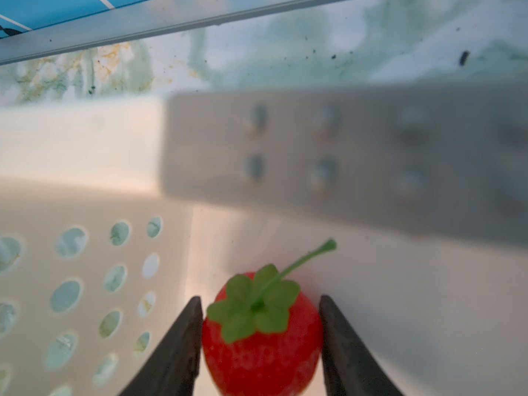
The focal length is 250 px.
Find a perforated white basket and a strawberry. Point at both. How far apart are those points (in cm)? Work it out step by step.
Perforated white basket: at (105, 254), depth ≈ 8.2 cm
Strawberry: at (263, 336), depth ≈ 7.6 cm
Difference across the image ≈ 5.6 cm
Depth difference = 8.2 − 7.6 = 0.6 cm
Distance = √(difference across the image² + depth difference²) = √(5.6² + 0.6²) = 5.6 cm
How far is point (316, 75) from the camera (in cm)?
10.5
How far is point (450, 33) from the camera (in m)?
0.09
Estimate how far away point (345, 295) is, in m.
0.09
